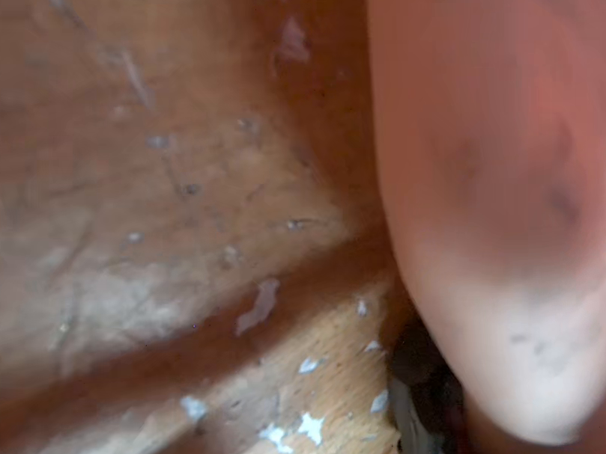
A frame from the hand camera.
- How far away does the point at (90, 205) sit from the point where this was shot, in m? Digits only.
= 0.079
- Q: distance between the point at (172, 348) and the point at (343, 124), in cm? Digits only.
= 4.8
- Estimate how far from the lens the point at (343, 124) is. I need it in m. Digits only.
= 0.099
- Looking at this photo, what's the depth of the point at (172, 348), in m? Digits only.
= 0.091
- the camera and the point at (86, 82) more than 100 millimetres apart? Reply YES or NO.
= NO
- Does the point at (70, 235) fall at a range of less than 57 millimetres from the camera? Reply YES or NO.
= NO
